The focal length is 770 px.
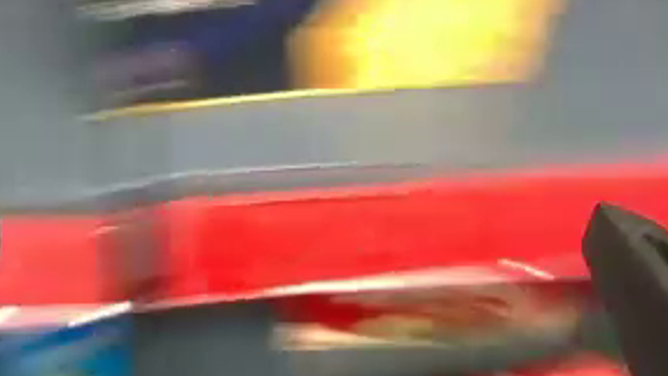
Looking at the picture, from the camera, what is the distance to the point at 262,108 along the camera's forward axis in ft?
0.931

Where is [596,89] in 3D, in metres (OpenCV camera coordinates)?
(0.097, -0.036, 0.304)

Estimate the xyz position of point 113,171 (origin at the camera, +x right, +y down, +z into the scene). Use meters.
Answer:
(-0.078, -0.006, 0.261)

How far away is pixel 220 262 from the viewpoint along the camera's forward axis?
259 millimetres

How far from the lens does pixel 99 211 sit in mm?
248

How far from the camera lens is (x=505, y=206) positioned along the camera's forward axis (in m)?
0.271

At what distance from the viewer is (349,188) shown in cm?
26.3

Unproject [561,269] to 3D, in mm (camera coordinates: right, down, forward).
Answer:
(79, 30, 281)

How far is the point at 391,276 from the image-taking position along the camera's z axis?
27.0 cm

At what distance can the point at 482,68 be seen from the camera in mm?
296

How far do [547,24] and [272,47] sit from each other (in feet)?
0.411

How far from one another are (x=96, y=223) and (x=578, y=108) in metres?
0.179

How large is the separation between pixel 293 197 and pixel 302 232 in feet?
0.041

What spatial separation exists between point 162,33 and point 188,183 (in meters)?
0.051

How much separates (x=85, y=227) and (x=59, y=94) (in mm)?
99

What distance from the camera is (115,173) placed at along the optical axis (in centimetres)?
26.0

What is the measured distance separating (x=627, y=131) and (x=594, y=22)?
0.213 ft

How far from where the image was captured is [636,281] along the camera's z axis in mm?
113
